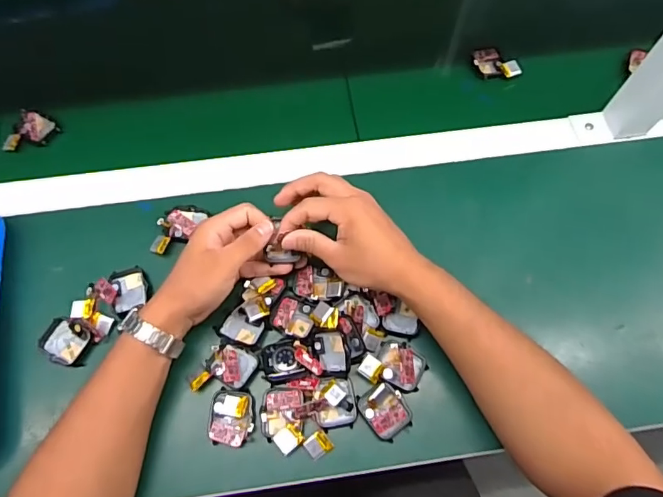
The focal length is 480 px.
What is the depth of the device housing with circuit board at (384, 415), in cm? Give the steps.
Edges: (370, 389), (401, 431)
Actual size: about 4.7 cm
Size in pixels = sqrt((401 - 370)^2 + (431 - 389)^2) = 52 px
Depth = focal length * actual size / size in pixels = 480 * 4.7 / 52 = 43.4 cm
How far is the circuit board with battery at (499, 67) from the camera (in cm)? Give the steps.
Edges: (472, 64), (519, 65)
Actual size: about 5.7 cm
Size in pixels = sqrt((519 - 472)^2 + (65 - 64)^2) = 47 px
Depth = focal length * actual size / size in pixels = 480 * 5.7 / 47 = 58.2 cm
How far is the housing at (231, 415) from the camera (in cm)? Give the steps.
Edges: (231, 390), (231, 447)
Actual size: about 5.2 cm
Size in pixels = 447 - 390 = 57 px
Depth = focal length * actual size / size in pixels = 480 * 5.2 / 57 = 43.8 cm
